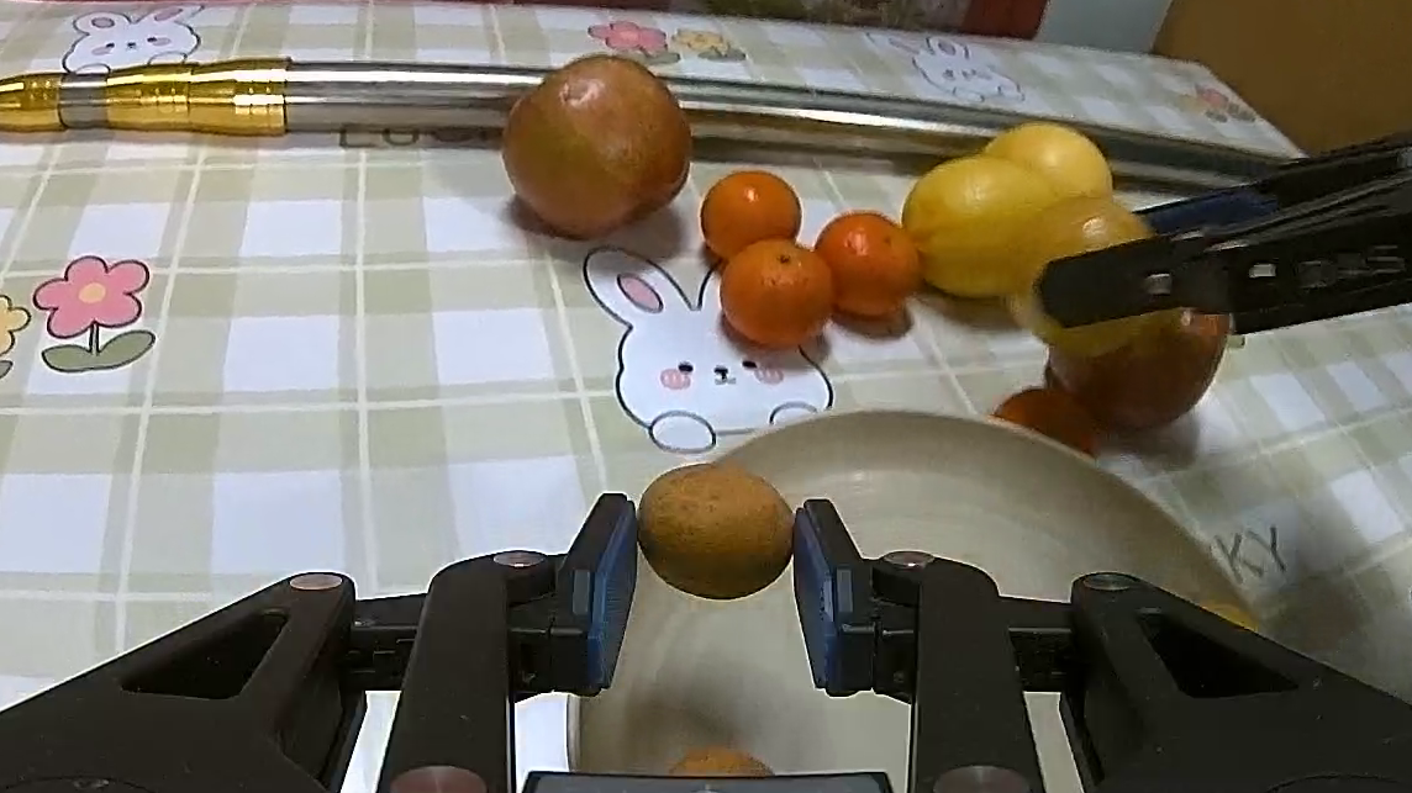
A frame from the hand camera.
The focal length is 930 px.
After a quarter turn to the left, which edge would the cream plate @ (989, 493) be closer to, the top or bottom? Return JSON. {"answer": "top"}
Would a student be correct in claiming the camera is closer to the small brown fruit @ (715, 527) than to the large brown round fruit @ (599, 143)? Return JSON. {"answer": "yes"}
